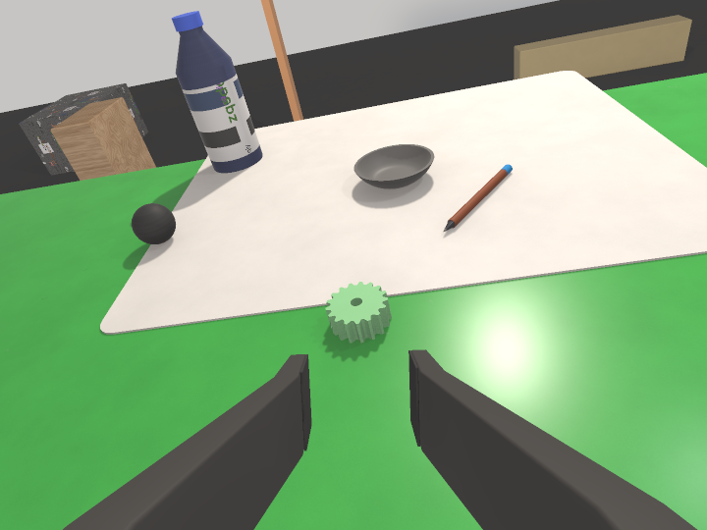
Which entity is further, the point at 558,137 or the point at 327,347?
the point at 558,137

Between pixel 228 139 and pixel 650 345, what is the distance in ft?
1.533

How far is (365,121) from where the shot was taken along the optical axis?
2.066ft

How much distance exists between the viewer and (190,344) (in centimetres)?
33.9

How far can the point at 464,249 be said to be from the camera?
1.191 feet

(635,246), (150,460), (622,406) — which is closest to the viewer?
(622,406)

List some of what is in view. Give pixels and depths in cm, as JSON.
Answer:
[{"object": "pen", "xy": [478, 197], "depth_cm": 40.7}, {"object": "bottle", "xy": [215, 97], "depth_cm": 52.5}, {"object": "gear", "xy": [358, 312], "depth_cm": 30.6}, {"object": "ball", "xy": [153, 224], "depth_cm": 44.0}, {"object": "bowl", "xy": [394, 166], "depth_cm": 49.3}]

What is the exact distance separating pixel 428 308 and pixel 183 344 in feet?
0.582

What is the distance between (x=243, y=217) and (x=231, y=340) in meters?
0.177

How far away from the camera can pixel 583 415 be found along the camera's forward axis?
9.35 inches

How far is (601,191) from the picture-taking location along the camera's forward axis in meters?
0.390

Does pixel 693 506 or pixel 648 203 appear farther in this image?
pixel 648 203

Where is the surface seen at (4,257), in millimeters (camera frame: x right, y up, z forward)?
(-379, 8, 513)

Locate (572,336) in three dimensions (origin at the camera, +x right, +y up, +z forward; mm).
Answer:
(130, -42, 279)

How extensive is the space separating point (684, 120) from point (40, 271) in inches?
25.81

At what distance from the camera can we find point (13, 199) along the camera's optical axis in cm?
65.5

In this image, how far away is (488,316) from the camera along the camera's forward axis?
305 millimetres

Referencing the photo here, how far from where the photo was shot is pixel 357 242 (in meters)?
0.399
